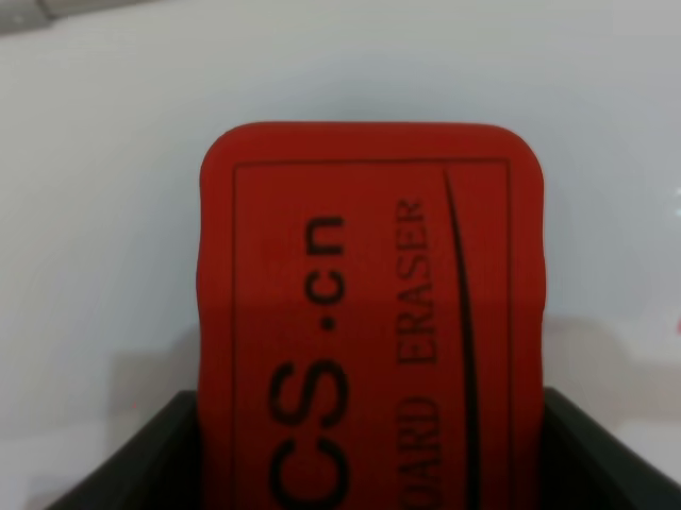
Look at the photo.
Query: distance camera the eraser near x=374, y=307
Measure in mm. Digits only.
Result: 92
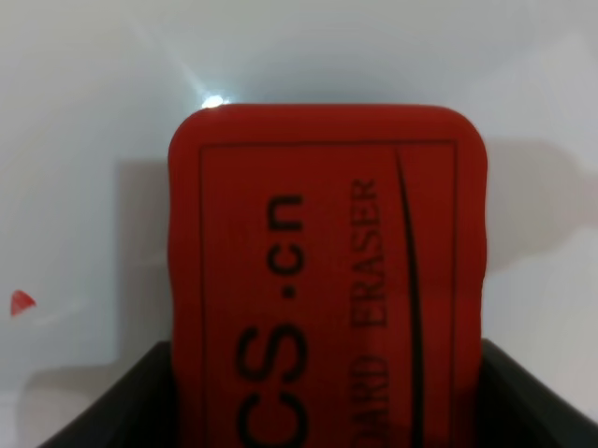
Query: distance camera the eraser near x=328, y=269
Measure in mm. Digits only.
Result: 90
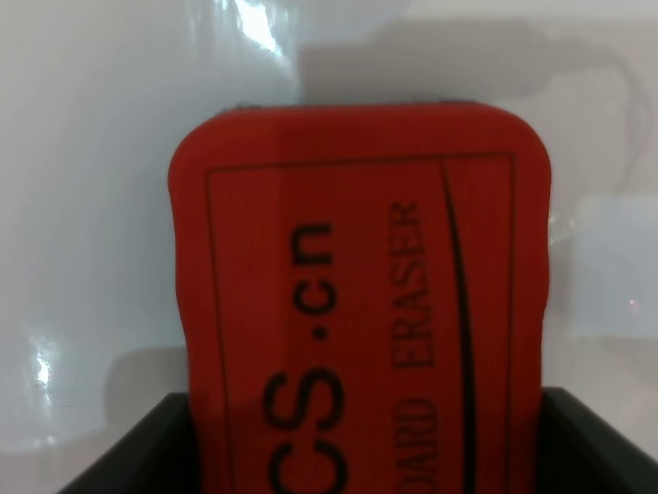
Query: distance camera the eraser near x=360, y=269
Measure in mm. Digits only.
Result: 105
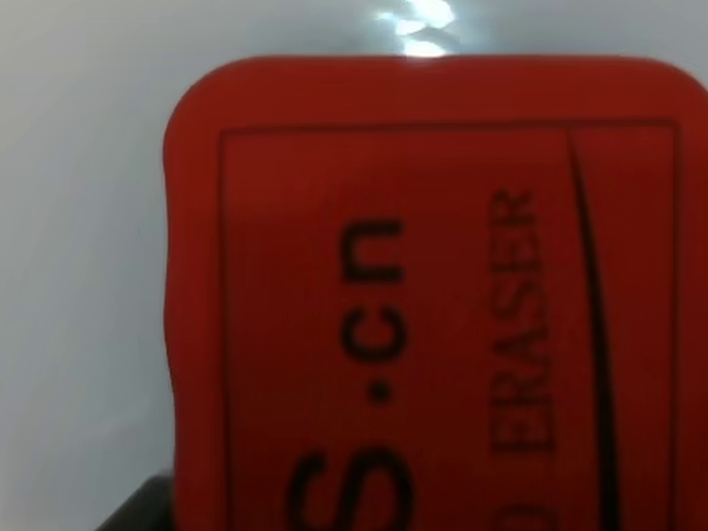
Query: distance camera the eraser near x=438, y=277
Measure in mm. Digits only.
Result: 87
